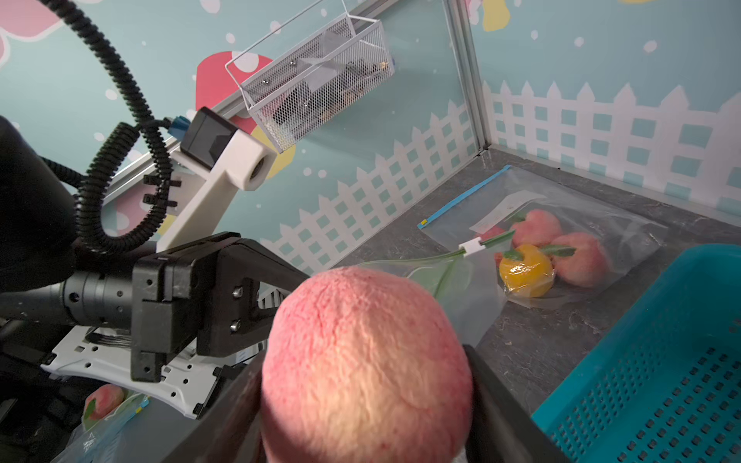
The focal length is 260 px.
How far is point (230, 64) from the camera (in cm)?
55.0
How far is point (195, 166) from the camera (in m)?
0.174
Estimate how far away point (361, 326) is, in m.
0.074
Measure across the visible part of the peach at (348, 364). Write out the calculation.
Physical span ≈ 6.6 cm
Edge pixels: (262, 364), (469, 364)
Apparent span = 469 - 262 = 207 px
